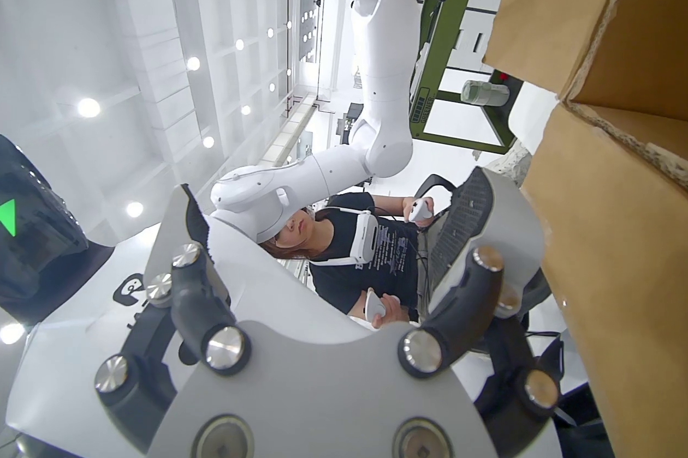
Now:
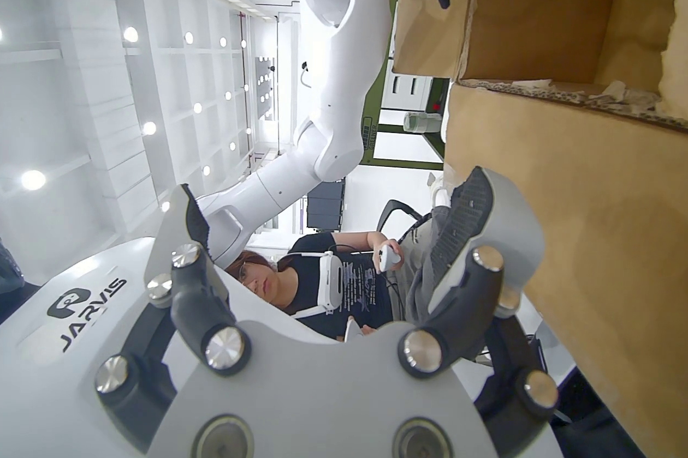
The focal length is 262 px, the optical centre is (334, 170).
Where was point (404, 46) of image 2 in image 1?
[499, 35]
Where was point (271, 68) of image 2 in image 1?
[317, 3]
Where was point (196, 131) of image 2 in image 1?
[238, 68]
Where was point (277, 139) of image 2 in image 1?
[316, 83]
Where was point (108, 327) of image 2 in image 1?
hidden
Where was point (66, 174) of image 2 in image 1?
[119, 103]
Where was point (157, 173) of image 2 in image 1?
[200, 109]
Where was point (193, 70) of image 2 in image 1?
[237, 3]
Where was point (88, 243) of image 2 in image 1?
[140, 168]
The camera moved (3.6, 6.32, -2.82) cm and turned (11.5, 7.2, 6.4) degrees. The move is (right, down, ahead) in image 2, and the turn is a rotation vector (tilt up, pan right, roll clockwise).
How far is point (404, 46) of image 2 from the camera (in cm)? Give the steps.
In image 1: (499, 35)
Lens distortion: too large to triangulate
Depth ~ 35.1 cm
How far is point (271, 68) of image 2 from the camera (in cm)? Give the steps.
In image 1: (317, 3)
Lens distortion: small
With the camera's turn undone = (317, 3) rotated by (-11.5, -7.2, -6.4) degrees = (272, 71)
Disparity in y = 71 - 68 = 3 px, too small to triangulate
Depth ~ 696.6 cm
